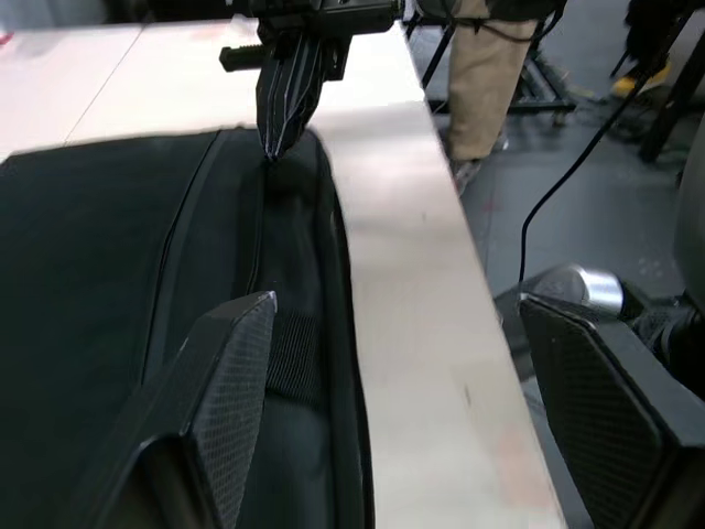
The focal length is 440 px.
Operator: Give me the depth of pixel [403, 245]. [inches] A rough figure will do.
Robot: 12 inches
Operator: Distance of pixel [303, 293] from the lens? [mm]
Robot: 258 millimetres
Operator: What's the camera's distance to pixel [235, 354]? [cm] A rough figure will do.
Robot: 7 centimetres
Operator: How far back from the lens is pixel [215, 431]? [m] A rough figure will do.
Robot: 0.06 metres
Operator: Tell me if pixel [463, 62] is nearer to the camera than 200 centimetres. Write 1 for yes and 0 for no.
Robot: 1
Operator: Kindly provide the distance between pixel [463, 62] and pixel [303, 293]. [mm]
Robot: 1118 millimetres
